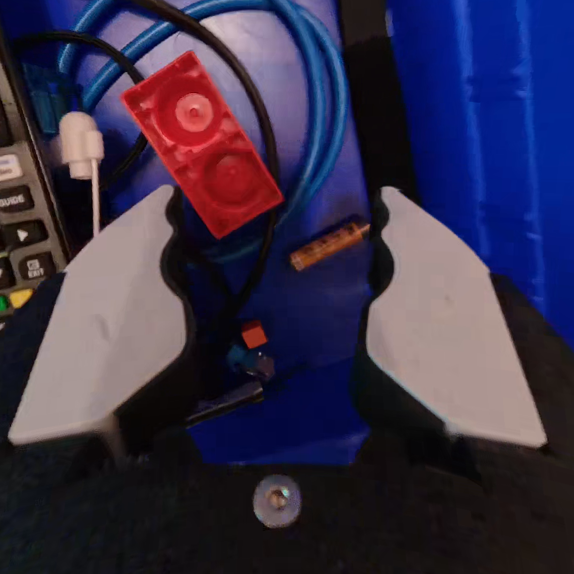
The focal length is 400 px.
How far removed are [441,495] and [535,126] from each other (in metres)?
0.112

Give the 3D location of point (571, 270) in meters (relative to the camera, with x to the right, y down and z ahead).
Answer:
(0.087, -0.007, 0.127)

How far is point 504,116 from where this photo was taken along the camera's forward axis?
12.7 centimetres

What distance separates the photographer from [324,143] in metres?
0.183

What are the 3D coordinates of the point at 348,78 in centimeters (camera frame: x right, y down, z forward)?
(2.7, -9.7, 17.1)

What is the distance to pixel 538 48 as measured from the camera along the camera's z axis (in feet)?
0.347

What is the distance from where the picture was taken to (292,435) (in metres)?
0.197

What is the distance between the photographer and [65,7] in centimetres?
14.8

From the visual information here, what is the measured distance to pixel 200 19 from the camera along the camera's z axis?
15.6 centimetres

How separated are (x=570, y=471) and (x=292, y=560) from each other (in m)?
0.040

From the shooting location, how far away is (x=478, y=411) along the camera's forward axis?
0.067m

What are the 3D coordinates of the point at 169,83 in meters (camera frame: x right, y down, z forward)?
(-0.043, -0.075, 0.134)

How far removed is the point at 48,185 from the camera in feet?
0.412

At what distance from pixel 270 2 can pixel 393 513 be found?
0.174 m

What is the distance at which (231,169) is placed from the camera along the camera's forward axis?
0.153m
